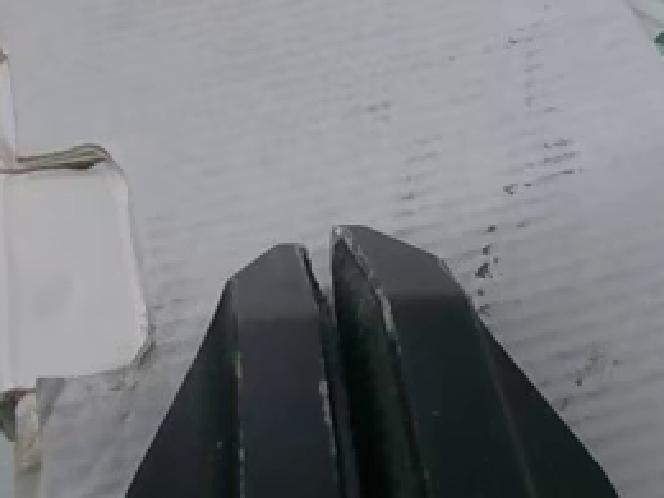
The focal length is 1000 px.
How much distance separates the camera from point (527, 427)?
0.235ft

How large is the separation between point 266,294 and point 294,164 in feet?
0.11

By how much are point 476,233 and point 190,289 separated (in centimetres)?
3.2

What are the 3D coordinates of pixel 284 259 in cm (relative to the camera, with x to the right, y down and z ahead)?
(-0.5, 0.1, 9.8)

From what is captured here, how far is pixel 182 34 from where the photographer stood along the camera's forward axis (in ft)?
0.43

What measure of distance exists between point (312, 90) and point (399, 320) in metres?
0.05

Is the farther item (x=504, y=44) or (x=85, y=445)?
(x=504, y=44)

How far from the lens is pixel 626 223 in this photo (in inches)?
4.41

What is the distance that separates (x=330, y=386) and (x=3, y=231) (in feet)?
0.17

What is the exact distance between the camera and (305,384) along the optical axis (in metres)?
0.07

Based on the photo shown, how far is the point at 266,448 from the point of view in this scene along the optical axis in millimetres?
67

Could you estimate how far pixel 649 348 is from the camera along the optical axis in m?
0.10

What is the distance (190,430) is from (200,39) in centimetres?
7.2

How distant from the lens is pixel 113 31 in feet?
0.43

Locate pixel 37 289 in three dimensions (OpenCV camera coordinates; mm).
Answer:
(-32, 4, 105)

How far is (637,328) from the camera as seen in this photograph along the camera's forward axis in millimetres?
104

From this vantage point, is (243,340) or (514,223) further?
(514,223)

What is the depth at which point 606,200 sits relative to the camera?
0.11 metres

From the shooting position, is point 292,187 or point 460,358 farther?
point 292,187

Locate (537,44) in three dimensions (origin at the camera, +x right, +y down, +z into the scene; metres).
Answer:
(0.026, -0.026, 0.128)
